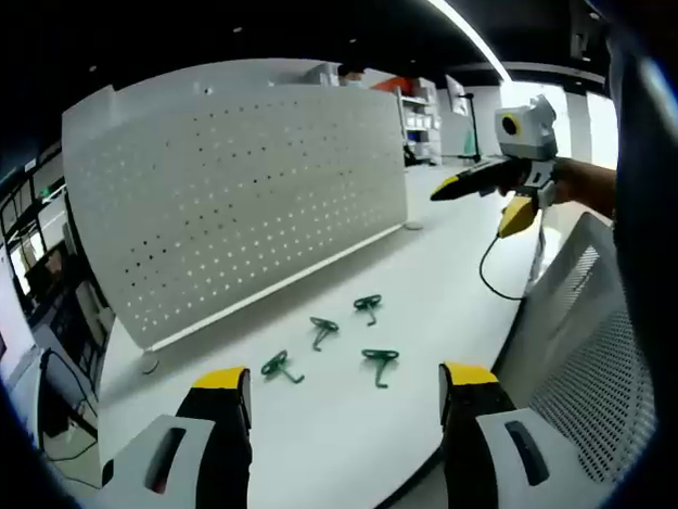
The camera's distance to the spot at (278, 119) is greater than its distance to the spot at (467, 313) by 5.0cm.
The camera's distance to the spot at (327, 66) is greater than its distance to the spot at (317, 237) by 174.6cm.
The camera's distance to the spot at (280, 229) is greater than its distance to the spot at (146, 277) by 13.7cm.
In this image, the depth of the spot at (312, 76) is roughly 238.5cm.
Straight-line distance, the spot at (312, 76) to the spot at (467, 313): 326.9cm.
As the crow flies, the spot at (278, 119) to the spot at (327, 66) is 284.8cm.
